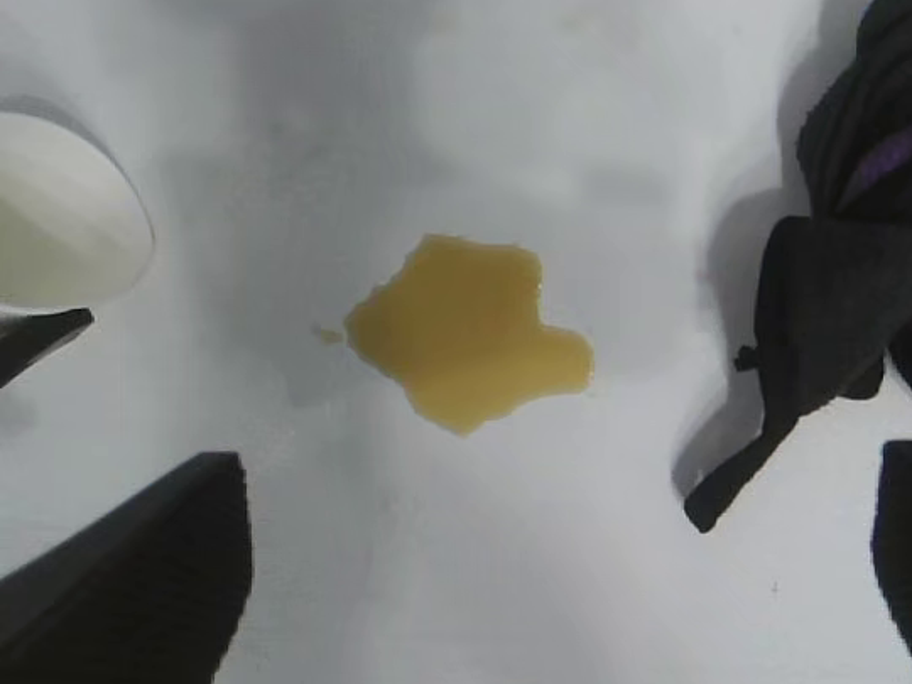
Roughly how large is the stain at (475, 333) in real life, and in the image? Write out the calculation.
Real size ≈ 5.9 cm
Endpoints: (406, 264), (540, 398)
Apparent size = √((540 − 406)² + (398 − 264)²) = 190 px
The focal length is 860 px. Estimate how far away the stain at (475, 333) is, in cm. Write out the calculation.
Depth = focal length × real size ÷ apparent size = 860 × 5.9 ÷ 190 = 26.7 cm
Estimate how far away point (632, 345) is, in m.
0.255
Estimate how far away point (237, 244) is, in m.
0.287
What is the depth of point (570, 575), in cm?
26.8
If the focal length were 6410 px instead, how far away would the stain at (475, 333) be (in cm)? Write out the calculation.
Depth = focal length × real size ÷ apparent size = 6410 × 5.9 ÷ 190 = 199.0 cm
